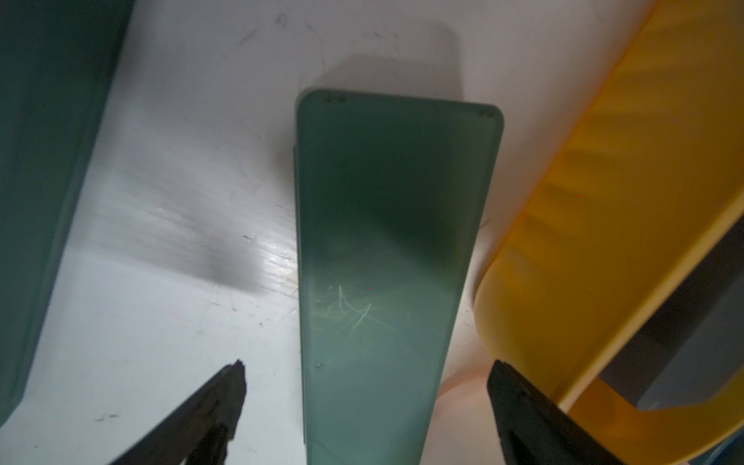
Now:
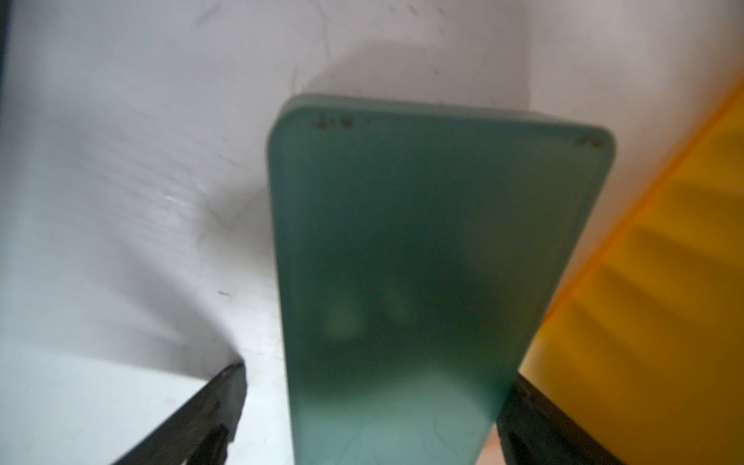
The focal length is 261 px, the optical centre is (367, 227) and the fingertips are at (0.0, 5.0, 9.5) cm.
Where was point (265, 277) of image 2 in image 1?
[277, 224]
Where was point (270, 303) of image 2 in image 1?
[281, 246]
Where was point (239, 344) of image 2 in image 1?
[257, 281]
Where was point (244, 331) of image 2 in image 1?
[260, 270]
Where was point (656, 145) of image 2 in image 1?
[553, 125]
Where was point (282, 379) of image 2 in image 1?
[291, 311]
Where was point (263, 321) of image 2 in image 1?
[275, 261]
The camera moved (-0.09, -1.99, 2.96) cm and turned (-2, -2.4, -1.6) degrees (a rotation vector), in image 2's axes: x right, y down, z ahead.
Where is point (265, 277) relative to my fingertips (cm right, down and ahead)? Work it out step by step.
Same point in image 1: (277, 224)
Lens distortion: small
With the camera's turn undone = (277, 224) rotated by (2, 2.4, 1.6) degrees = (289, 213)
Disparity in y = 213 - 277 = -64 px
Pixels from centre = 213 - 227 = -14 px
Depth = (focal length * move down - pixels from centre * move ahead) / disparity = (261 * (-1.99) - (-14) * 2.96) / (-64) = (-519.39 - (-41.44)) / (-64) = -477.95 / (-64) = 7.5 cm
Right of the camera = (x - centre x) * depth / focal length = (265 - 367) * 7.5 / 261 = -2.9 cm
Down from the camera = (y - centre y) * depth / focal length = (277 - 227) * 7.5 / 261 = 1.4 cm
From the fingertips = (right, down, depth) - fingertips = (-2.9, 1.4, 7.5) - (0.0, 5.0, 9.5) = (-2.9, -3.6, -2.0) cm
Would the fingertips close on that exact spot? no
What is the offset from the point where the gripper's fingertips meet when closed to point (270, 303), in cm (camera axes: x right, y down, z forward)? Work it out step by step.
Same point in image 1: (281, 246)
Lens distortion: small
With the camera's turn undone = (281, 246) rotated by (2, 2.4, 1.6) degrees = (293, 234)
Disparity in y = 234 - 303 = -69 px
Pixels from centre = 234 - 227 = 7 px
Depth = (focal length * move down - pixels from centre * move ahead) / disparity = (261 * (-1.99) - 7 * 2.96) / (-69) = (-519.39 - 20.72) / (-69) = -540.11 / (-69) = 7.8 cm
Right of the camera: about -2.9 cm
Down from the camera: about 2.1 cm
From the fingertips = (right, down, depth) - fingertips = (-2.9, 2.1, 7.8) - (0.0, 5.0, 9.5) = (-2.9, -2.9, -1.7) cm
Would the fingertips close on that exact spot? no
